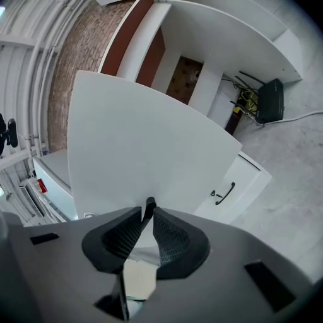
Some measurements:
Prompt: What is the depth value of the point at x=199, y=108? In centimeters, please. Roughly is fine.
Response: That's 59 cm.

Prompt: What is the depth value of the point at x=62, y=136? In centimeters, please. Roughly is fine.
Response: That's 93 cm.

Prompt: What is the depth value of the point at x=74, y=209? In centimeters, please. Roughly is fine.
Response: That's 47 cm.

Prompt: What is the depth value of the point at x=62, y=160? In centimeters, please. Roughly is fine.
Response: That's 60 cm.

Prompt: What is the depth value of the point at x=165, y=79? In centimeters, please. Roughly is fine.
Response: That's 55 cm.

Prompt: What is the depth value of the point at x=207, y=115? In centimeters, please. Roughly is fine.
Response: That's 66 cm.

